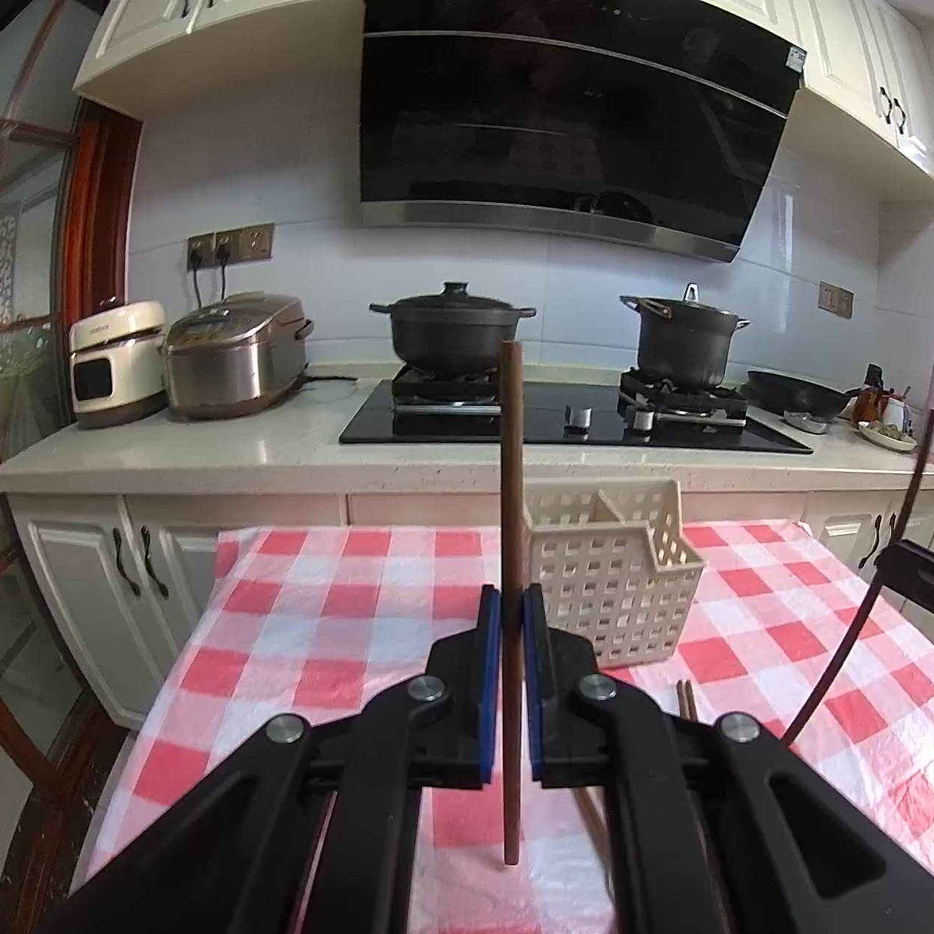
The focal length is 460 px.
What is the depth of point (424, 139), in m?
0.702
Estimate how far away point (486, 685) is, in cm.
8.0
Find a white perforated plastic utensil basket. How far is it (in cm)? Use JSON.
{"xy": [615, 566], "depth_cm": 32.2}
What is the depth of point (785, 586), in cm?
48.6
